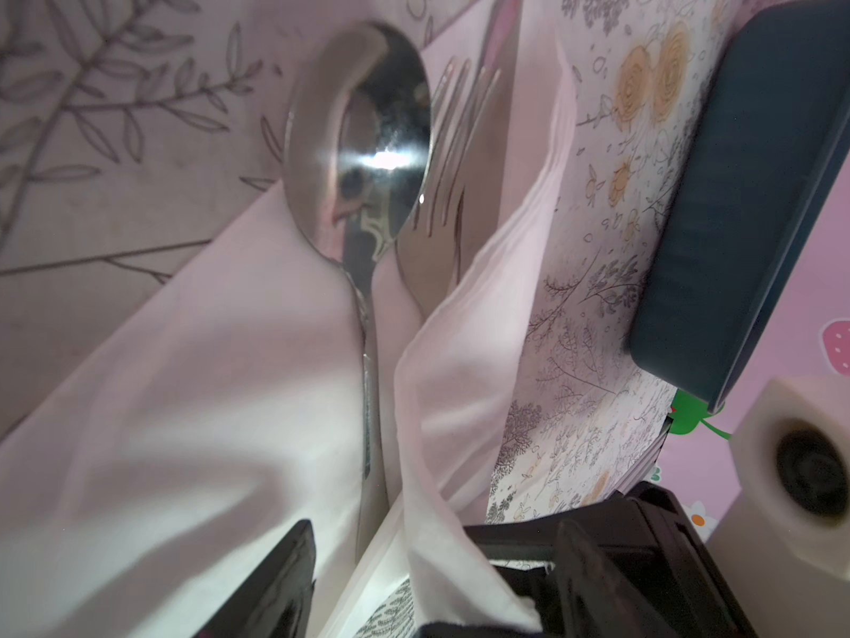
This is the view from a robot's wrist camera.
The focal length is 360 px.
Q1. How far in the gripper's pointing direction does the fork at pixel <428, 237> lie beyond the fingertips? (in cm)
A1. 4.7 cm

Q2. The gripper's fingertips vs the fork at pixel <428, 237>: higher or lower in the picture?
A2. lower

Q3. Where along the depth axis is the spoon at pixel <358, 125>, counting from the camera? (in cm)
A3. 8.1 cm

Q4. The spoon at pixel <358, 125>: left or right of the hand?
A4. left

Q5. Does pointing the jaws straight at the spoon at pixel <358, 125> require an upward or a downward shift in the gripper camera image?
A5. up

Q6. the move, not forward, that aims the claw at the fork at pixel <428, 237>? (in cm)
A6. left 0.1 cm, then up 6.4 cm

